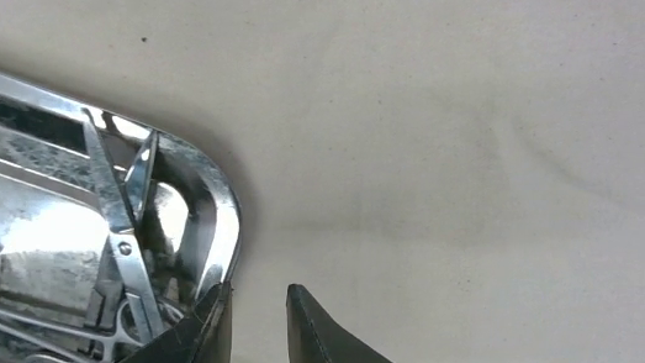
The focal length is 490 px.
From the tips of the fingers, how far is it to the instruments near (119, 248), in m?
0.058
